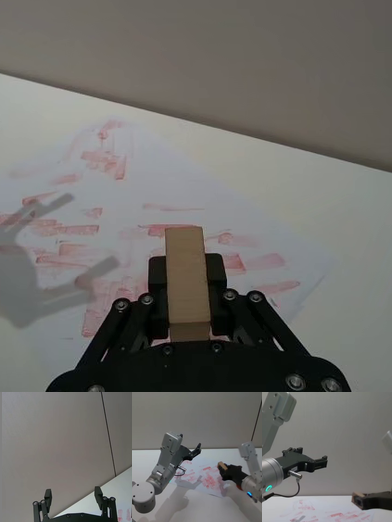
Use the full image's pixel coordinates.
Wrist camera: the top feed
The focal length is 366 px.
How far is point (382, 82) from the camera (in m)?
0.314
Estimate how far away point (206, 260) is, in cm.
15.9
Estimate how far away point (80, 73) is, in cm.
49.7
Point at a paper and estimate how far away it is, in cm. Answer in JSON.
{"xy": [113, 191], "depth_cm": 34.9}
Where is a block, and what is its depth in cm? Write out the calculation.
Pixel: (185, 285)
Edges: (167, 285), (207, 282)
Size in the image = √((207 − 167)² + (285 − 282)²) = 40 px
Real size ≈ 1.6 cm
Distance from the camera = focal length × real size / size in the image = 366 × 1.6 / 40 = 14.6 cm
